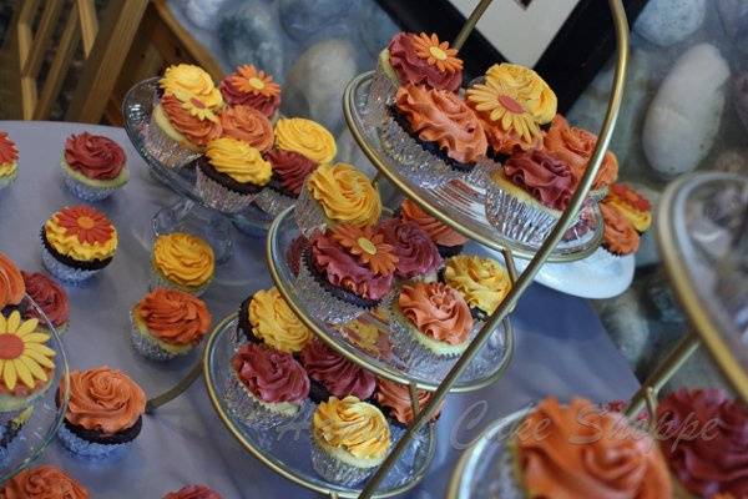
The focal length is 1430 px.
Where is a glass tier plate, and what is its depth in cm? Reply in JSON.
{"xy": [453, 192], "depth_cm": 109.5}
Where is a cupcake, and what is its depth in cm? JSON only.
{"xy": [431, 135], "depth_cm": 104.3}
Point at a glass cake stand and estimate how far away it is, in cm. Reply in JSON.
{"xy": [379, 319], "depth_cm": 112.8}
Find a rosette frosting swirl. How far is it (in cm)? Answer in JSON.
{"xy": [443, 121], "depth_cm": 104.9}
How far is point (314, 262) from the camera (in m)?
1.073
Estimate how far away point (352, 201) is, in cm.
112.7
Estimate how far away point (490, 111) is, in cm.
108.1
